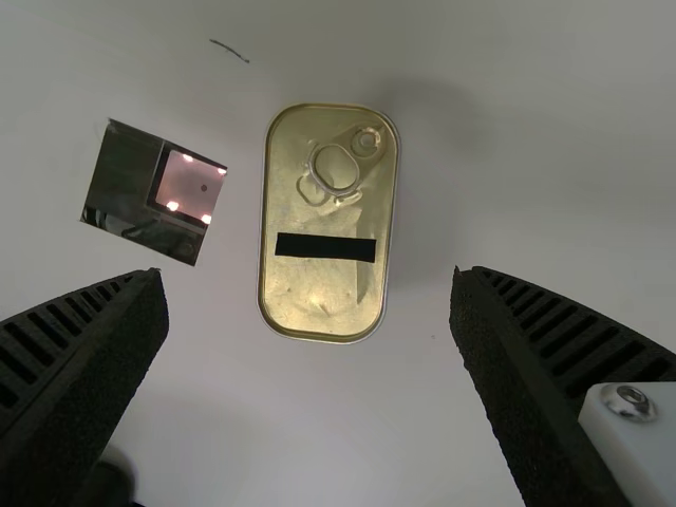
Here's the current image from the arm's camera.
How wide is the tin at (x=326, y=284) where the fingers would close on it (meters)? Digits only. 0.055
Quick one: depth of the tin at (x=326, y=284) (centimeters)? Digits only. 17.9
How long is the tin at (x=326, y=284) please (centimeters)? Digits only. 9.9
